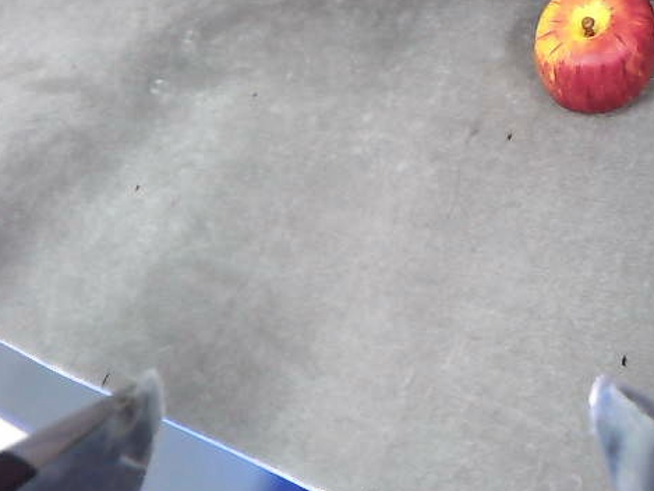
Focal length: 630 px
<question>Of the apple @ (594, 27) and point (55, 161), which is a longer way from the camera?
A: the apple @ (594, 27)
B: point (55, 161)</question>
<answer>B</answer>
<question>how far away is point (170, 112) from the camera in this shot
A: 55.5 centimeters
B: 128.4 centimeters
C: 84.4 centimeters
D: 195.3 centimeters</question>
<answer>A</answer>
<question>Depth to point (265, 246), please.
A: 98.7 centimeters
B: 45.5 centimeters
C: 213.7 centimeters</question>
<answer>B</answer>
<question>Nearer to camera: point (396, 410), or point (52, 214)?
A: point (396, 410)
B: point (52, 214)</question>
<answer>A</answer>
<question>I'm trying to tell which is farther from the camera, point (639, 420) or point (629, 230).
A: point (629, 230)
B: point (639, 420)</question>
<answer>A</answer>
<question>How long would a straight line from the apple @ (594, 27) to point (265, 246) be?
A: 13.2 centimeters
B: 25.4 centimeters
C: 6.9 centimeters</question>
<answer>B</answer>
